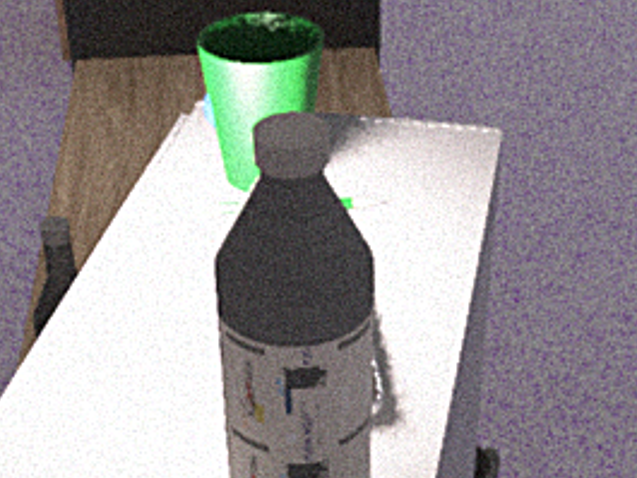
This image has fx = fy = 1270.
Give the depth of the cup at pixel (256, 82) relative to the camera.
77 cm
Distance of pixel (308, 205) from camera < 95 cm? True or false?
true
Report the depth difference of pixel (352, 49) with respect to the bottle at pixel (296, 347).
183 cm
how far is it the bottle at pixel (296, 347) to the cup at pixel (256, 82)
30 cm
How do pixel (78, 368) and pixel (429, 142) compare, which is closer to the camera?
pixel (78, 368)
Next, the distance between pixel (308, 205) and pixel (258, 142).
3 cm
